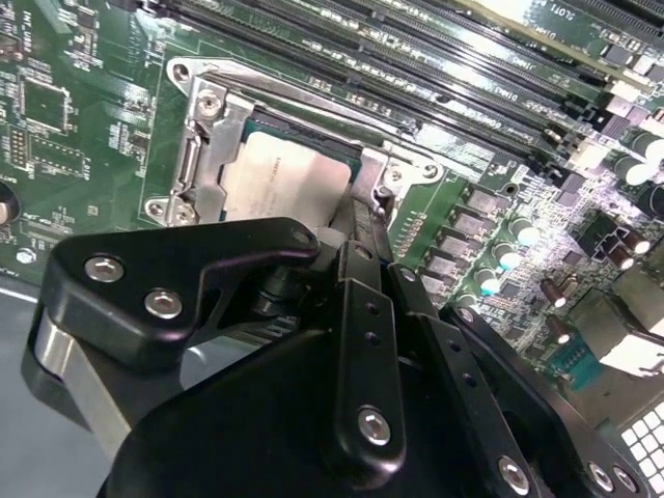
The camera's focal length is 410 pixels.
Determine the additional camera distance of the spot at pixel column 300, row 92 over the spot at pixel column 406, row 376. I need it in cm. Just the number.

5.1

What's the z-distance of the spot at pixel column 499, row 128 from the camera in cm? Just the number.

14.3

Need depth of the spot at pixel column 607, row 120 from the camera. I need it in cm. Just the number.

12.5

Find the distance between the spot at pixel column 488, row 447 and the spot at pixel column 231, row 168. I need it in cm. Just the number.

12.0

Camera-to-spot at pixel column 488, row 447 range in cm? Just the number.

6.9

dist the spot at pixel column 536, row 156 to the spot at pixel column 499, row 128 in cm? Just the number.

1.6

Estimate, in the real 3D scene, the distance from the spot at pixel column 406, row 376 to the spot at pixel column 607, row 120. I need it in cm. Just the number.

10.2

